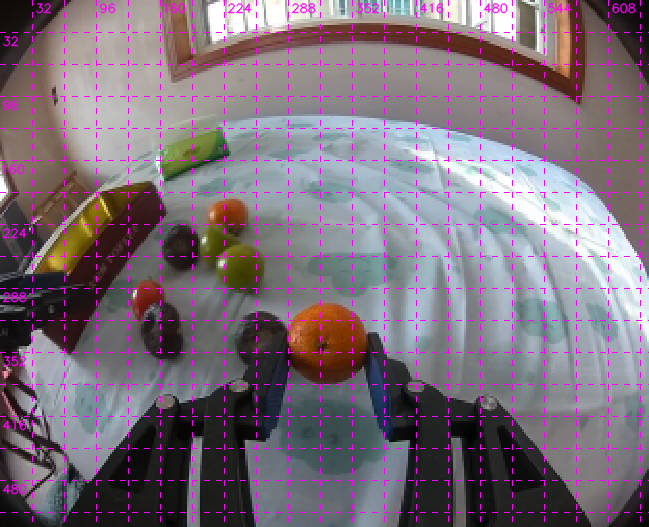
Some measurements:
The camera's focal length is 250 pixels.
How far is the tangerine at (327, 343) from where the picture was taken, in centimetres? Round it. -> I'd say 10 cm.
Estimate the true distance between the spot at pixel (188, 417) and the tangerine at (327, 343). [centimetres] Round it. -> roughly 6 cm
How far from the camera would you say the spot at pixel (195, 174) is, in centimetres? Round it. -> About 36 cm.
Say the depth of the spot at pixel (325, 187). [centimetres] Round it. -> Maybe 28 cm.
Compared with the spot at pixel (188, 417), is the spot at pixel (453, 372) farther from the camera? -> yes
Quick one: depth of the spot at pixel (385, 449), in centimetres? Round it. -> Maybe 11 cm.
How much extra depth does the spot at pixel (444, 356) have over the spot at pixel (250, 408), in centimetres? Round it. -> The spot at pixel (444, 356) sits 7 cm further back.
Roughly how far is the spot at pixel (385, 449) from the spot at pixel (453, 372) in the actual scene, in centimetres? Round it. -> Approximately 6 cm.
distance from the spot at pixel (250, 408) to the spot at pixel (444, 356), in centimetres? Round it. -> Roughly 12 cm.
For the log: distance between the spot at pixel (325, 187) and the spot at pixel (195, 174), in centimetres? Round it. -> I'd say 24 cm.
